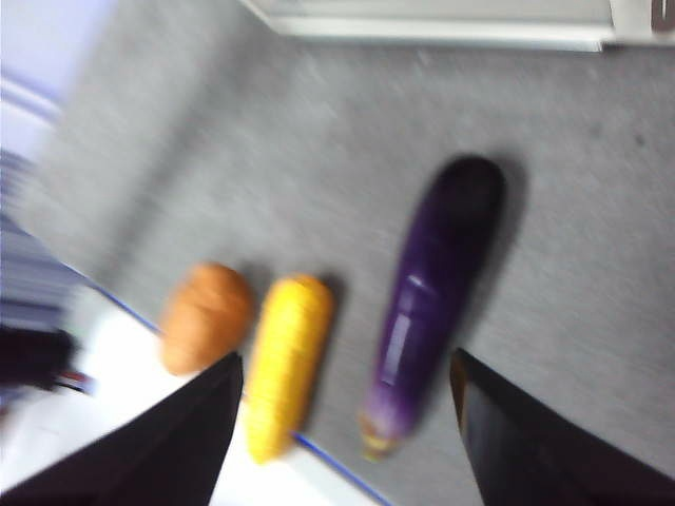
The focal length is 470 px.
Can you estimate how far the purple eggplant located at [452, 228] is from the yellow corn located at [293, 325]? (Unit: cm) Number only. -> 12.8
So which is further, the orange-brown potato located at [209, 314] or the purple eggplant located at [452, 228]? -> orange-brown potato
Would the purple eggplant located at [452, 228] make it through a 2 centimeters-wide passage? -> No
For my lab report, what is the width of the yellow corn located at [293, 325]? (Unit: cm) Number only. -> 4.8
